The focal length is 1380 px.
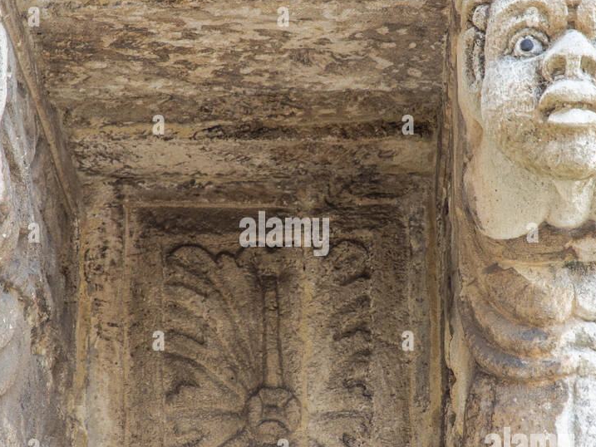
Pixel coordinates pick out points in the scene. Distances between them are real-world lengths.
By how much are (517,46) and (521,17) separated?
0.04 metres

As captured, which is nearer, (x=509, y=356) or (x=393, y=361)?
(x=509, y=356)

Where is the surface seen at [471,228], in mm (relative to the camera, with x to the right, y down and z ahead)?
(267, 7, 2115)

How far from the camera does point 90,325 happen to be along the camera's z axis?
8.42 feet

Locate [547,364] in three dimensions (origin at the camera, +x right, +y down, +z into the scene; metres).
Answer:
(0.37, 0.21, 2.05)

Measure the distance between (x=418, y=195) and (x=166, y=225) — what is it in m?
0.49

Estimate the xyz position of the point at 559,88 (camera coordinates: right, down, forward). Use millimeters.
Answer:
(349, -180, 1851)

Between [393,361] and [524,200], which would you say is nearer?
[524,200]

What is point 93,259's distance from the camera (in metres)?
2.60

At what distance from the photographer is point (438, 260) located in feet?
8.34

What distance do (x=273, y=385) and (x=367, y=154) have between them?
0.46 meters

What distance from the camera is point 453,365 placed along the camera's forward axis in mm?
2279

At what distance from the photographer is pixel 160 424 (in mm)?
2546

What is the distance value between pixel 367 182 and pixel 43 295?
66 cm

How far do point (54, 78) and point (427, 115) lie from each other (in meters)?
0.67

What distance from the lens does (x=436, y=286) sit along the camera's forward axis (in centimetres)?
255

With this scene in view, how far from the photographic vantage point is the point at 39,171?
236 cm

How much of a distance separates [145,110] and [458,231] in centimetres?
65

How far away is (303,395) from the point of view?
2.54 metres

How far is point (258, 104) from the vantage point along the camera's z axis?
2.47 m

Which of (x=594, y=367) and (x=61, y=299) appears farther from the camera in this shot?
(x=61, y=299)
